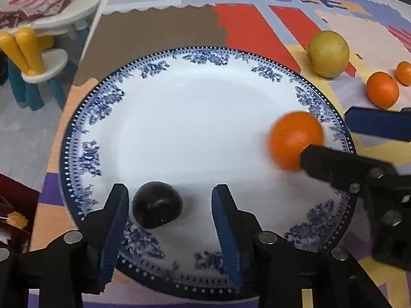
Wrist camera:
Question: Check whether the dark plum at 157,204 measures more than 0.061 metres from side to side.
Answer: no

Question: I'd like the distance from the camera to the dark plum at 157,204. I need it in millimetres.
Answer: 126 millimetres

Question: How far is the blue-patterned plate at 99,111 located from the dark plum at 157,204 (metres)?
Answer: 0.098 metres

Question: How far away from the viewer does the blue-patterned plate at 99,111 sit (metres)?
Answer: 0.193 metres

